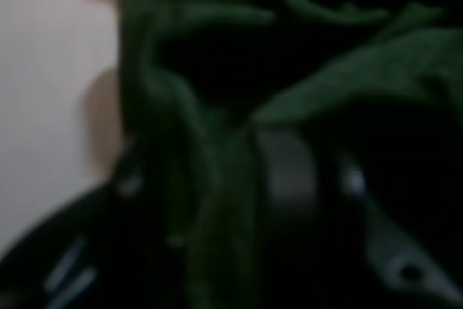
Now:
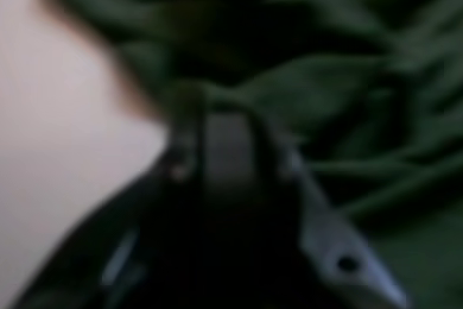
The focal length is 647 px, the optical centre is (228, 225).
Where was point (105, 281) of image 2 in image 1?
on the gripper
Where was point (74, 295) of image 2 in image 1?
on the gripper
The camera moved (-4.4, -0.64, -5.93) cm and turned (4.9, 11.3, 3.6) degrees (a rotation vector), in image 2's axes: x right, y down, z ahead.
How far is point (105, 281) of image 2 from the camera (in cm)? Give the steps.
In image 1: it moves with the camera, so can't triangulate
Depth ≈ 8.2 cm
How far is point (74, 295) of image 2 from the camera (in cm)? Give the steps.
In image 1: it moves with the camera, so can't triangulate
Depth ≈ 7.9 cm
